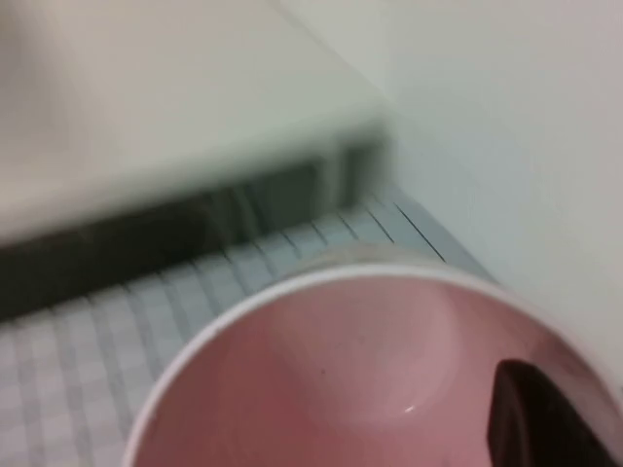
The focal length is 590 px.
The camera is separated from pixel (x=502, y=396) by 10.8 cm.
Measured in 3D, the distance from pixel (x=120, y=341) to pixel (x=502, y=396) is 51.8 cm.
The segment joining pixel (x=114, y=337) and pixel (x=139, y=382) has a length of 6.2 cm.
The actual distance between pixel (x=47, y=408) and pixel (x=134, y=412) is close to 7.8 cm.
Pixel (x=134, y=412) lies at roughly 52.1 cm from the camera.
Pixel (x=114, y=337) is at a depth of 57.8 cm.
